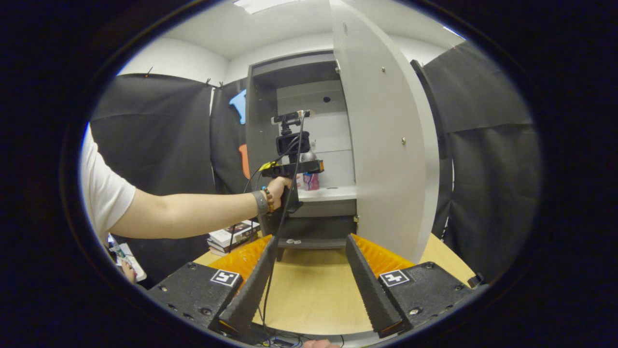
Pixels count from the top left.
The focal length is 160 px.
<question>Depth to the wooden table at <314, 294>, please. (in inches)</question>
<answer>Somewhere near 13.8 in.</answer>
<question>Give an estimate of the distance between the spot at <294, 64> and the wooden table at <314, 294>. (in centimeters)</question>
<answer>Straight line: 96.3 cm.</answer>
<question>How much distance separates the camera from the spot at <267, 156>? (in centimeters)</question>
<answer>The depth is 61.5 cm.</answer>
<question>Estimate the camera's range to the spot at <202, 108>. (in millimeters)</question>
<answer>Looks like 945 mm.</answer>
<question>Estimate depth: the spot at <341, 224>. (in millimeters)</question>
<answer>Close to 665 mm.</answer>
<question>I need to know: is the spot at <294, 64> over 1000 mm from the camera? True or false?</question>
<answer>false</answer>
